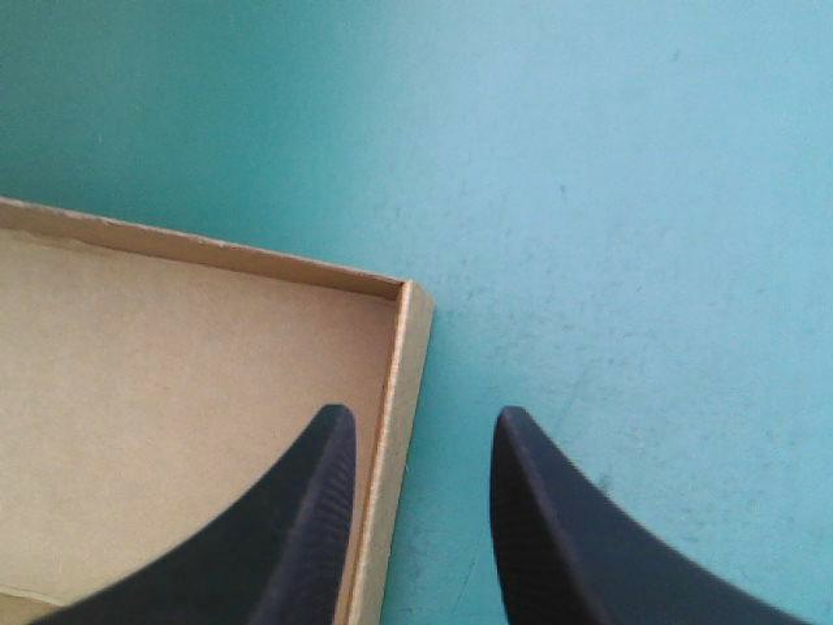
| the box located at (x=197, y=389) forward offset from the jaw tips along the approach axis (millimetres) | 186 |
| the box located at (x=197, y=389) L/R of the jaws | left |
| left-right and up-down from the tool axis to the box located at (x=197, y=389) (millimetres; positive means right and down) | -113, 95 |
